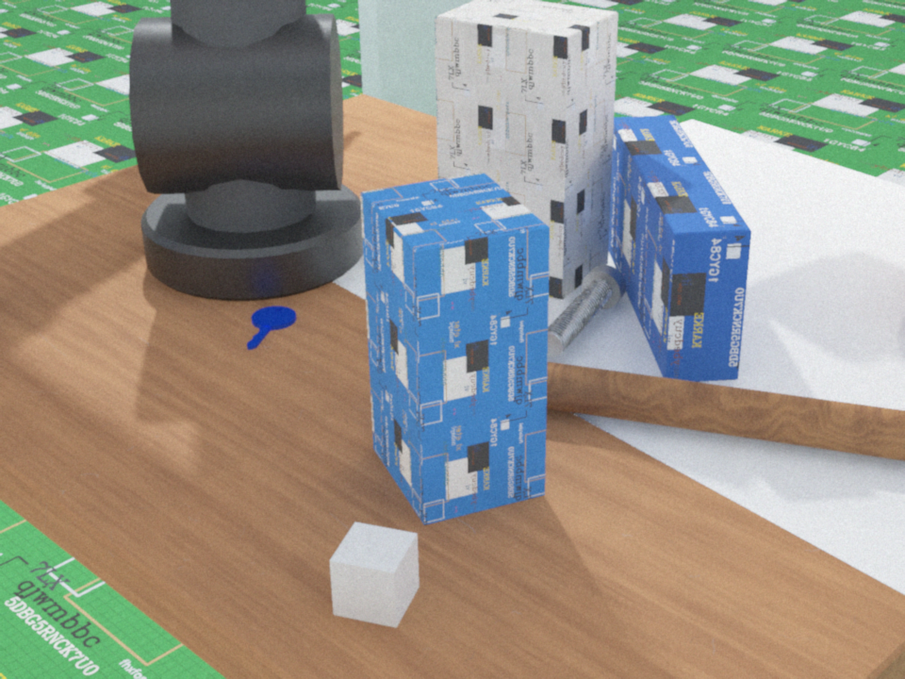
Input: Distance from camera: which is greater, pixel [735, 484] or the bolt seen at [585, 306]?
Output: bolt seen at [585, 306]
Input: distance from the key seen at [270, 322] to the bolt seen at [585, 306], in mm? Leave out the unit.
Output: 188
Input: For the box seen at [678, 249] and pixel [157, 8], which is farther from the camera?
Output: pixel [157, 8]
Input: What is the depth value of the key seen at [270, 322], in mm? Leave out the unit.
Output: 823
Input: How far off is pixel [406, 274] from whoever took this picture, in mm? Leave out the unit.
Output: 595
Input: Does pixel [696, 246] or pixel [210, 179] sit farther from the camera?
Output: pixel [210, 179]
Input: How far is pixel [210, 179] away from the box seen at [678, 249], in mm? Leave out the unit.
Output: 298
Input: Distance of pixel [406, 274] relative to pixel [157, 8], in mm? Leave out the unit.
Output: 3959
